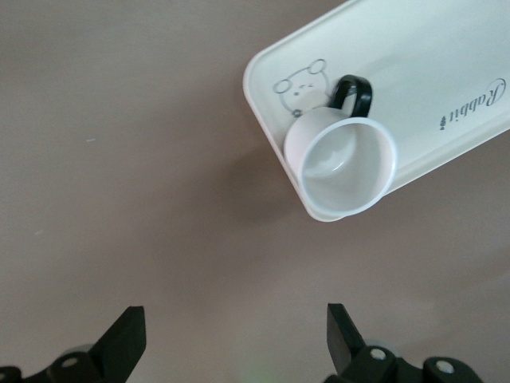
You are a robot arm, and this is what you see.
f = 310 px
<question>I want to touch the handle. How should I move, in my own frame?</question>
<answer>Right 9.9 cm, then up 16.1 cm, then forward 15.4 cm.</answer>
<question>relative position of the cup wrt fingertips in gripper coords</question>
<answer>Right 10.9 cm, then up 9.1 cm, then forward 21.2 cm.</answer>
